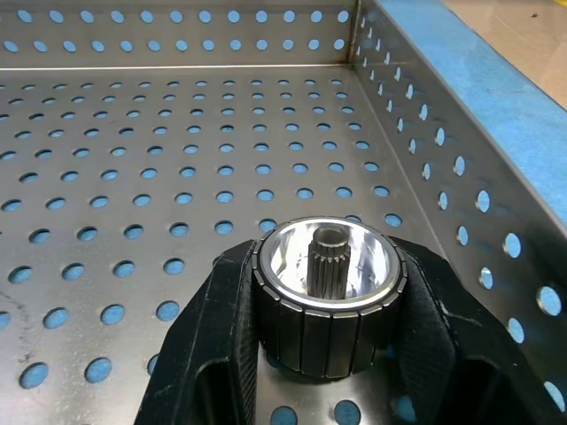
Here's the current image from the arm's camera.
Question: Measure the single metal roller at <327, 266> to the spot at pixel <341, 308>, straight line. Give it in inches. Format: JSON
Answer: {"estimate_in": 0.4}

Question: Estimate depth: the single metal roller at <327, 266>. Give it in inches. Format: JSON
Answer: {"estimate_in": 3.1}

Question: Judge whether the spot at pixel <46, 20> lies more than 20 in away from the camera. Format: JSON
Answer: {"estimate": false}

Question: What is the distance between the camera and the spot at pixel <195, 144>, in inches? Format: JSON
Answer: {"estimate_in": 6.6}

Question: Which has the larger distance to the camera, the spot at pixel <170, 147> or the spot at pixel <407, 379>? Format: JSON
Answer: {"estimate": "spot at pixel <170, 147>"}

